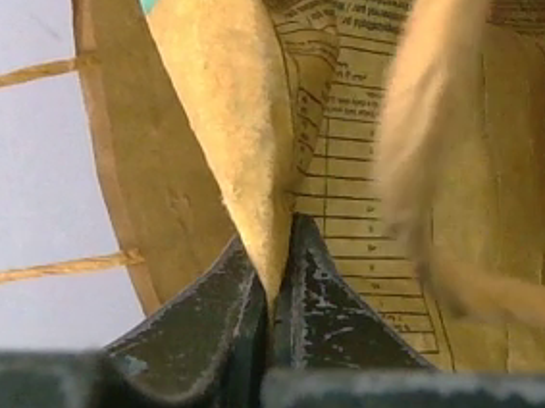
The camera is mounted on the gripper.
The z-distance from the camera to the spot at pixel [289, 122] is 12.0 cm.
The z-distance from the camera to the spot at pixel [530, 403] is 3.5 cm.
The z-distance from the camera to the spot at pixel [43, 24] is 43.3 cm.
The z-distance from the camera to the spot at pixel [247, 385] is 8.0 cm.
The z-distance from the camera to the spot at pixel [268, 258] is 11.9 cm.
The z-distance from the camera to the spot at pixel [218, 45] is 12.2 cm.
